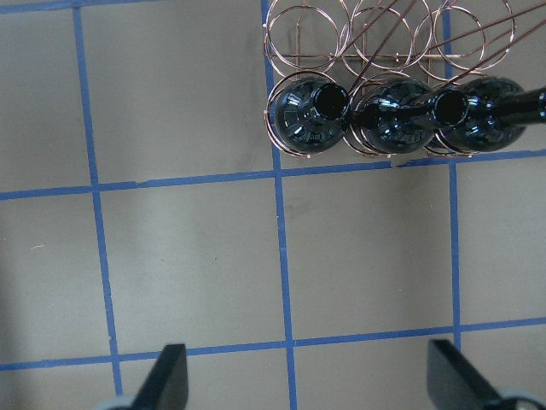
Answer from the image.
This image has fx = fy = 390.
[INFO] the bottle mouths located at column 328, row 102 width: 2.6 cm
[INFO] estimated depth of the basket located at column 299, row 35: 51.1 cm
